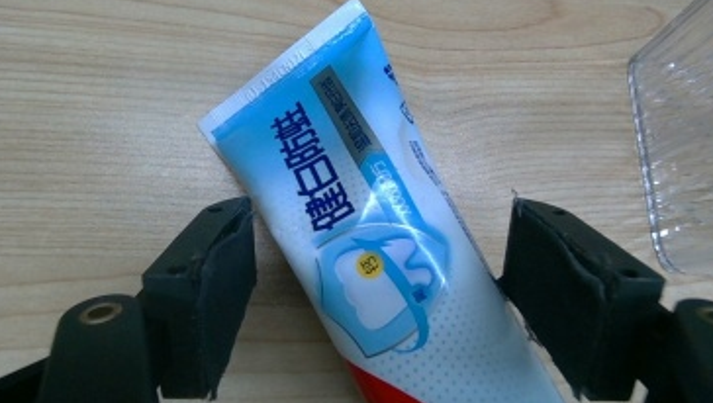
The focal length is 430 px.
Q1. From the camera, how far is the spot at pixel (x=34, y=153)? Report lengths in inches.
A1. 4.6 in from the camera.

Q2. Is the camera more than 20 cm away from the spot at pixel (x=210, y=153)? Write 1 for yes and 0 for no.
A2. 0

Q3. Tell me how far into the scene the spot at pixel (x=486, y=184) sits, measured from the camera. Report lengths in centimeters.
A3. Estimated at 13.5 cm.

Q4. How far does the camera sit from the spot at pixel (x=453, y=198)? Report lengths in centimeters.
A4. It's about 13.3 cm away.

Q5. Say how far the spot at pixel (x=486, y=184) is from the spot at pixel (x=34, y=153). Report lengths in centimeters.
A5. Around 13.5 cm.

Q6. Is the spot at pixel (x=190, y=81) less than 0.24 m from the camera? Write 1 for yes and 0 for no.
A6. 1

